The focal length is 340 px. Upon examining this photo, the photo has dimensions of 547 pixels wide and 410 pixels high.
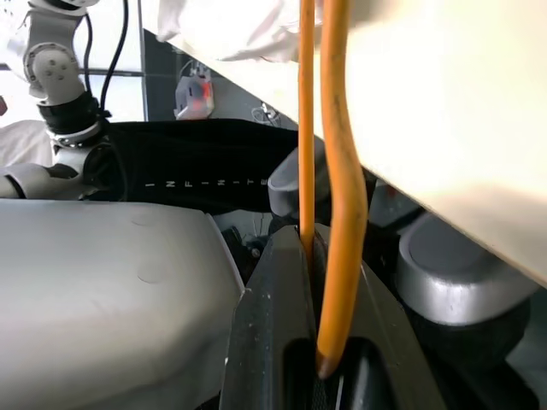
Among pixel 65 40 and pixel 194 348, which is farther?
pixel 65 40

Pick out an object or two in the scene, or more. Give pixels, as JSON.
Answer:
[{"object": "orange-looking wire", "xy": [349, 213]}]

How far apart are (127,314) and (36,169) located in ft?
0.795

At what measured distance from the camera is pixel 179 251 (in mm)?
260

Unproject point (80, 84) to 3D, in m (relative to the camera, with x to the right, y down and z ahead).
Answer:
(-0.215, -0.136, 0.374)

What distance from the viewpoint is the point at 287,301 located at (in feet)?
0.205

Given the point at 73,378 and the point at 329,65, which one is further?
the point at 73,378

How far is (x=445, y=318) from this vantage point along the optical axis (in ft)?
0.761

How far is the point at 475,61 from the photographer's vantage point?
0.312ft

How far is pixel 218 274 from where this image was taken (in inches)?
9.93

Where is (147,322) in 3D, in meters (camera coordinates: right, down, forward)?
(-0.076, 0.074, 0.207)

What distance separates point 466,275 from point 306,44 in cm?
20.7

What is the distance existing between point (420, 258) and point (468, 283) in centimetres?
3.5

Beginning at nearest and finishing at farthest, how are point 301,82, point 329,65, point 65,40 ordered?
point 329,65 → point 301,82 → point 65,40

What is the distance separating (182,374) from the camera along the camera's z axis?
20.7 cm

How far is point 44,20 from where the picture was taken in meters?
0.323

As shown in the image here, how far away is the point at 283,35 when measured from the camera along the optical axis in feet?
0.612

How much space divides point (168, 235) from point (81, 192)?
19.2 centimetres
